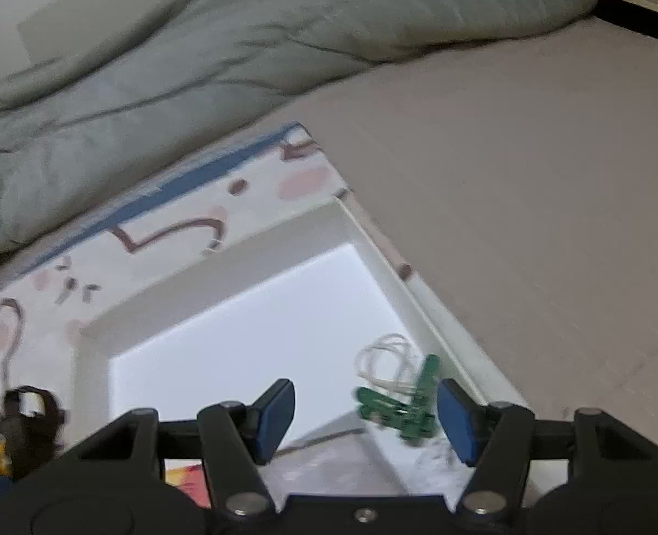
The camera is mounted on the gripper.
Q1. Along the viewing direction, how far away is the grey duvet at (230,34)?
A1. 59.4 centimetres.

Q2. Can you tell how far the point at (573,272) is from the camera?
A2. 28.9 centimetres.

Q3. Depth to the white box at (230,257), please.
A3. 33.2 centimetres.

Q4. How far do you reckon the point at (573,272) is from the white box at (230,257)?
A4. 28.4 centimetres.

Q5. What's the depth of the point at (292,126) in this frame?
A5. 56.3 centimetres.

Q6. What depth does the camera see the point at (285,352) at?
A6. 29.6 centimetres.

